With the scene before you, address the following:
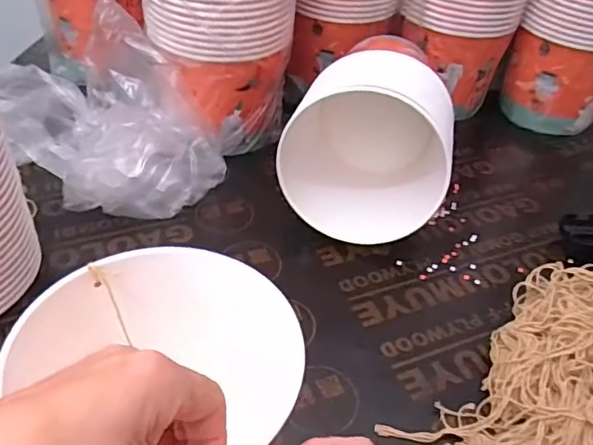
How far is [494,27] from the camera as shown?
2.407 feet

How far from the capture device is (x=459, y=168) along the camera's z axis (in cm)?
72.9

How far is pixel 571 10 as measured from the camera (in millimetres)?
713

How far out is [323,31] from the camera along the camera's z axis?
0.747 metres

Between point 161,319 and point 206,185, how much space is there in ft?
0.820

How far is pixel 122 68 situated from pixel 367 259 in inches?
14.29

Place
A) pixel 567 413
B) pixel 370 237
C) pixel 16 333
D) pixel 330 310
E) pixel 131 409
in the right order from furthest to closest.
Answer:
pixel 370 237, pixel 330 310, pixel 567 413, pixel 16 333, pixel 131 409

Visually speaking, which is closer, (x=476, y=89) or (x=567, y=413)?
(x=567, y=413)

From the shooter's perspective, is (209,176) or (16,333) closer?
(16,333)

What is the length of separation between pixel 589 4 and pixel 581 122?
0.555 feet

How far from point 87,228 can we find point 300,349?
0.355 meters

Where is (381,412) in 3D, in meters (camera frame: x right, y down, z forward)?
(0.069, 0.153, 0.441)

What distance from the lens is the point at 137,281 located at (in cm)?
36.5

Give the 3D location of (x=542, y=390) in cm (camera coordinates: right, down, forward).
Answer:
(19.4, 13.2, 42.9)

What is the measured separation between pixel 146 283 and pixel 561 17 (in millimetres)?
648

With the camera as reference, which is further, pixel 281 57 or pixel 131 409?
pixel 281 57

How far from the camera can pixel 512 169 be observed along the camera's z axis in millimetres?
787

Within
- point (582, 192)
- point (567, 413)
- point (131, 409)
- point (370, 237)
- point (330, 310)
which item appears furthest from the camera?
point (582, 192)

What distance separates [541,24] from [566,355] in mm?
489

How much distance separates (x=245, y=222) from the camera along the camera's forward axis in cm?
62.4

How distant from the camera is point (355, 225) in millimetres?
588

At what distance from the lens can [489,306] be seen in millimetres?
543

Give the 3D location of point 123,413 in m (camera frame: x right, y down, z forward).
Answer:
(-0.067, 0.074, 0.216)
